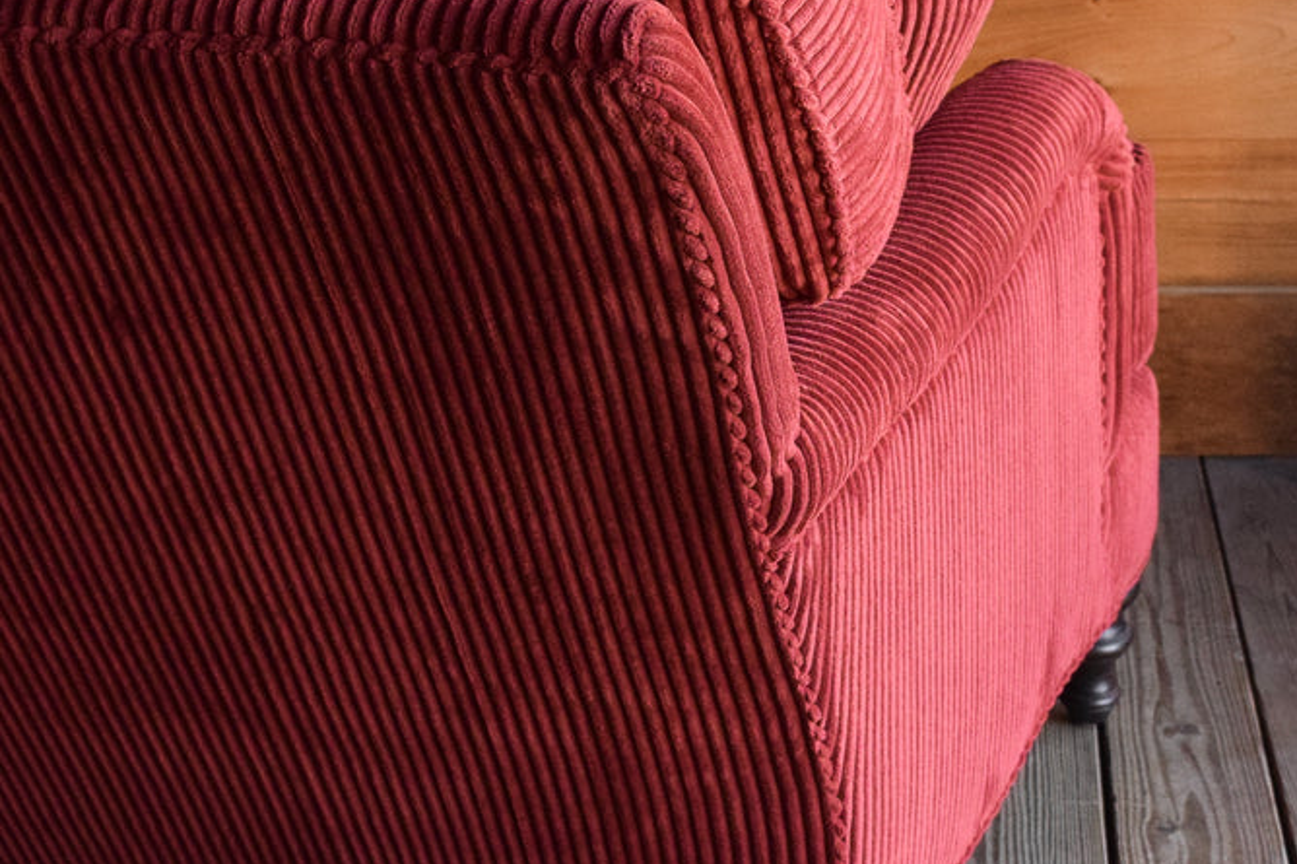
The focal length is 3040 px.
> How much larger is the depth of the sofa arm located at (x=954, y=255) than that of the surface at (x=808, y=90)? (Unit: feet) Leave out the unit.
1.1
> At what distance from the camera does the surface at (x=72, y=66) appear? (Unit: feet) Leave out the unit.
6.1
> How far does the surface at (x=670, y=839) lie from the point of view of this shot? (Unit: feet) Leave out the unit.
6.9
> Depth to the surface at (x=338, y=587), please. (Unit: feet) Leave out the unit.
6.8
> How much is the distance from the surface at (x=808, y=90) to the sofa arm located at (x=954, y=255)? (Unit: feet) Leave out the unit.
1.2
